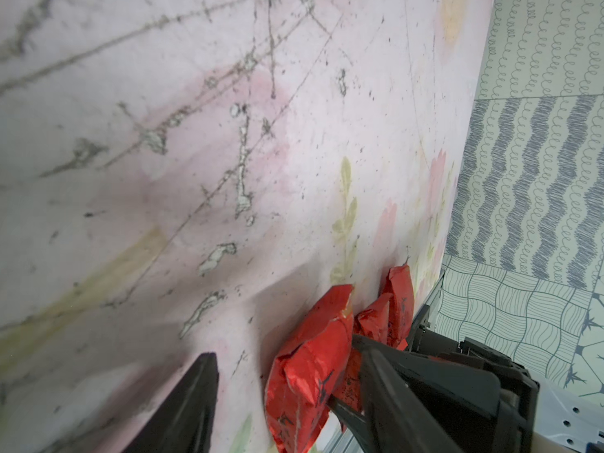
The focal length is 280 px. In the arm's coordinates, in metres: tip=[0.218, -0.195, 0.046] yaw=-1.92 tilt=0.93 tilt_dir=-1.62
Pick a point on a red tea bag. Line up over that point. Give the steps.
Red tea bag: pixel (309, 364)
Where the gripper would land: (227, 330)
Error right in the image ≈ 0.028 m
Error up in the image ≈ -0.023 m
Image right, in the arm's axes = (cos(yaw), sin(yaw)) = (cos(-1.92), sin(-1.92)) = (-0.342, -0.940)
Image up, in the arm's axes = (-sin(yaw), cos(yaw)) = (0.940, -0.342)
Move = error right × image right + error up × image up = 0.028 × (-0.342, -0.940) + (-0.023) × (0.940, -0.342) = (-0.031, -0.018) m
New position = tip + move = (0.218, -0.195) + (-0.031, -0.018) = (0.187, -0.213) m
Length of the move = √((-0.031)² + (-0.018)²) = 0.036 m
Lined up before the move (within 0.02 m)? 0.036 ≥ 0.02, so no
